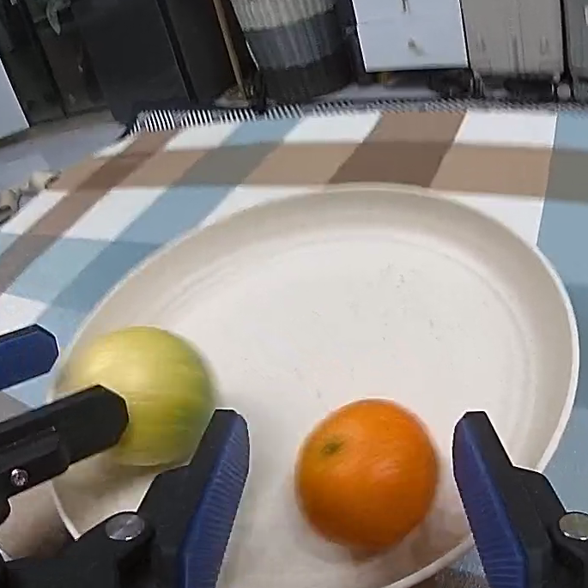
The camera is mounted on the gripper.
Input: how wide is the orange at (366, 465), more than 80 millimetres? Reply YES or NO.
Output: NO
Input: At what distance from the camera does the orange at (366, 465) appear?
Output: 119 millimetres
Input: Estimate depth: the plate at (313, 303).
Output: 232 millimetres
